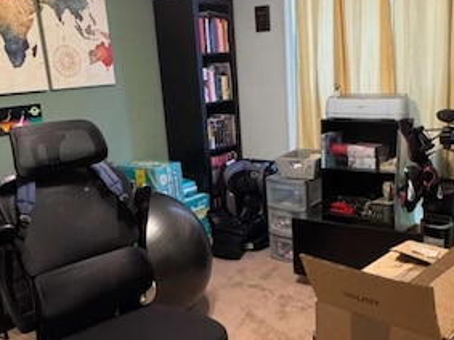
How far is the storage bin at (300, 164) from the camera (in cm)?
360.9
